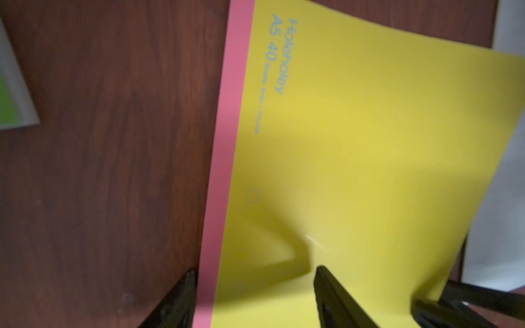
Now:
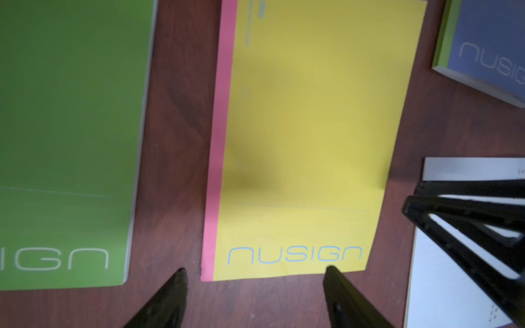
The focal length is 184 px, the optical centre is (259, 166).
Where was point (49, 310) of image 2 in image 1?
out of view
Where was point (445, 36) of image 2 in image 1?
out of view
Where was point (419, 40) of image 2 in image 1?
out of view
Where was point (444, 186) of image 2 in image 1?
moved
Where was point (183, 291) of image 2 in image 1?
on the gripper
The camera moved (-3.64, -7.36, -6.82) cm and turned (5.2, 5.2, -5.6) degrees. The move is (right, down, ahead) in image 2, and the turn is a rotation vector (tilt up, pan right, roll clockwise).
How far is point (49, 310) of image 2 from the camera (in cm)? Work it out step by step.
Same point in image 1: out of view, so can't triangulate
Depth by eye ≈ 12.0 cm
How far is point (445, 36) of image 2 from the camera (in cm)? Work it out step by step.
Same point in image 1: out of view, so can't triangulate
Depth by eye ≈ 16.2 cm
